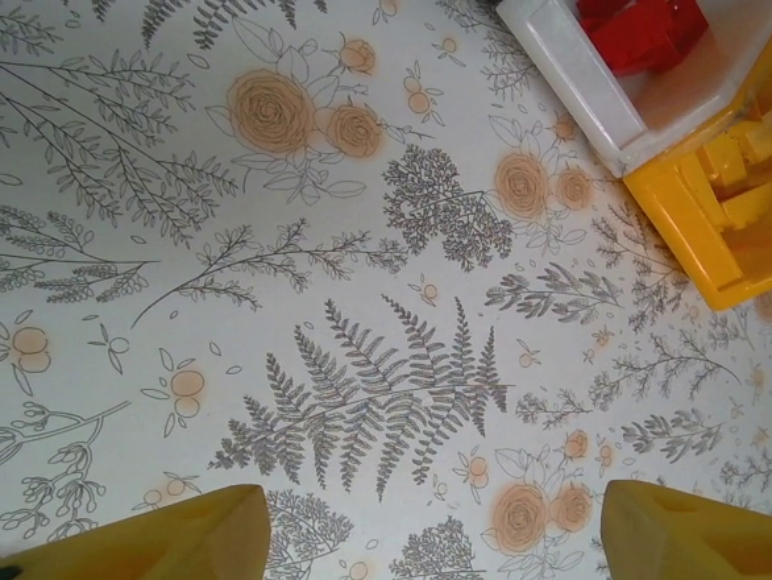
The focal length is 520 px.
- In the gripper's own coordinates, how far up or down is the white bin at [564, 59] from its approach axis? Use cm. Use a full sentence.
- On the wrist cam picture, the white bin at [564, 59] is away from where the fingers aim, vertically, by 7.7cm up.
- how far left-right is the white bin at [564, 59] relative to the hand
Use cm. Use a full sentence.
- Measured sideways from the fingers, the position of the white bin at [564, 59] is 7.3cm to the right.
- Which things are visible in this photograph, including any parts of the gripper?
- The photograph shows a surface printed with plants and flowers, a white container with a red item inside, a yellow container with yellow items inside, and two yellow gripper fingers.
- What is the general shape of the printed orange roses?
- Roughly circular.
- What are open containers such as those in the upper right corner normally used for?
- They are normally used for holding and sorting small items.
